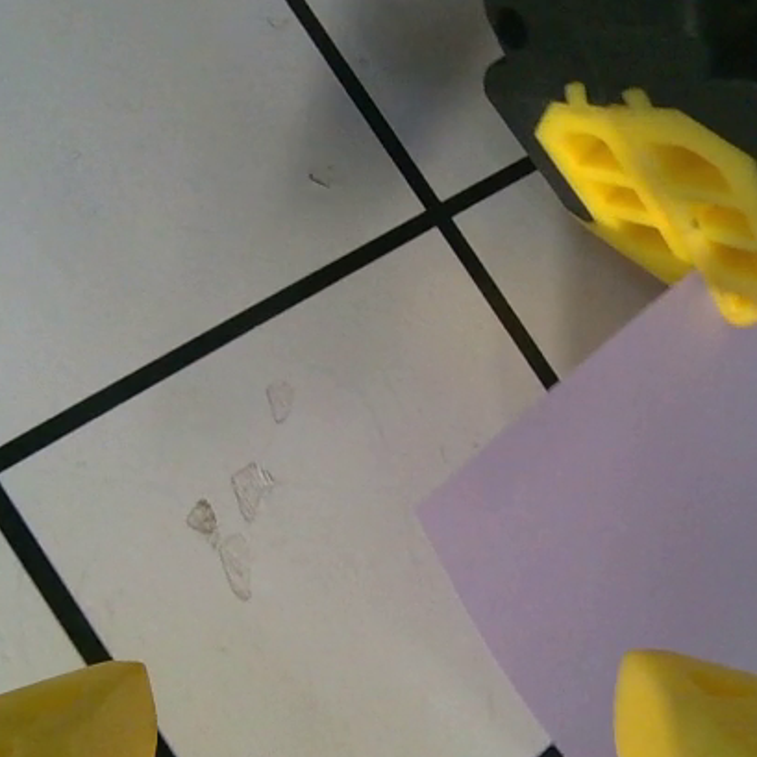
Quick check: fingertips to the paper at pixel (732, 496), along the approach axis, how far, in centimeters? 6.7 centimeters.
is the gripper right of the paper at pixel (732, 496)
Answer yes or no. No.
